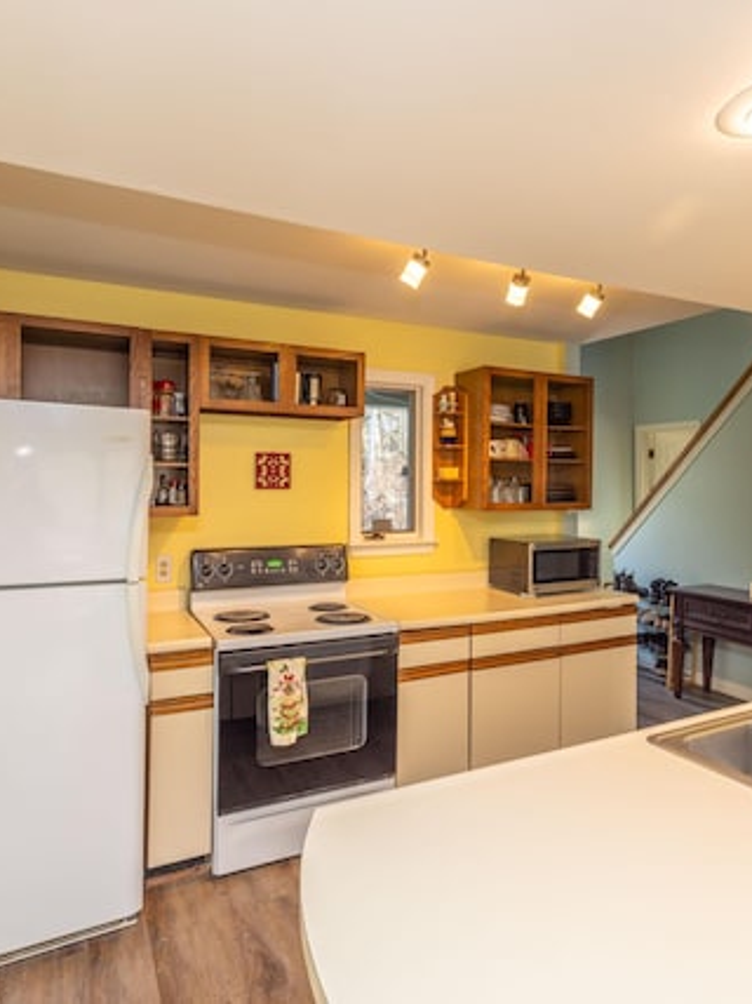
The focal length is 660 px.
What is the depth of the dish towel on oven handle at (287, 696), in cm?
243.0
